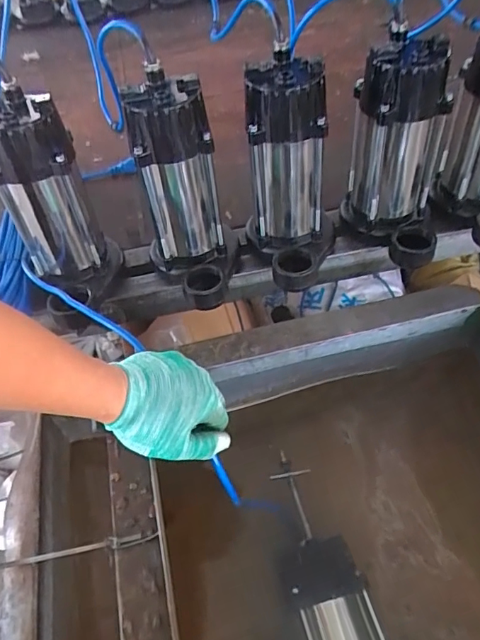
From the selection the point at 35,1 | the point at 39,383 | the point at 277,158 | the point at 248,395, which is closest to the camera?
the point at 39,383

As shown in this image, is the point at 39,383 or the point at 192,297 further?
the point at 192,297

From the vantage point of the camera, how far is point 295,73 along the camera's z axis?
49.2 cm

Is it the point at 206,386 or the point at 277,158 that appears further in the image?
the point at 277,158

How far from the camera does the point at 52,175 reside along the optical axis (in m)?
0.51

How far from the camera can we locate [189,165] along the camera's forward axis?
0.52m

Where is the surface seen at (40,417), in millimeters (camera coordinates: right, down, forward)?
(-209, 102, 500)

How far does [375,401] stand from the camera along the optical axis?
0.68 meters

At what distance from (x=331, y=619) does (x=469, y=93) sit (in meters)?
0.61

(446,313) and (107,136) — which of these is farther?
(107,136)

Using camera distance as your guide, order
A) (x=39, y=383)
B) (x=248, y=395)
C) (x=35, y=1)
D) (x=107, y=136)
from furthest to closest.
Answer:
1. (x=35, y=1)
2. (x=107, y=136)
3. (x=248, y=395)
4. (x=39, y=383)

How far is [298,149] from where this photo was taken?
534 mm

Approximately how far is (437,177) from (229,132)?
1.303ft

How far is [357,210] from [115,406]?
430mm

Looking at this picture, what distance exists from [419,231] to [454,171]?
0.11 meters

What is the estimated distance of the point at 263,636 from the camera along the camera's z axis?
538 millimetres

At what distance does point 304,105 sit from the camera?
50.6 cm

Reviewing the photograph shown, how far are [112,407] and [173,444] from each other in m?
0.07

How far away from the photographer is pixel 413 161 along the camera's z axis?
58.5 cm

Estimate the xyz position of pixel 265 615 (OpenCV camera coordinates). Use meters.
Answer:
(0.029, 0.339, 0.545)

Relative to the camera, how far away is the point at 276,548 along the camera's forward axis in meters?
0.57

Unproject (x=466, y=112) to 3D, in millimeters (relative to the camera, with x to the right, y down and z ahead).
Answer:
(279, -255, 585)

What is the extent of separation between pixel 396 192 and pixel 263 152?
0.19 m
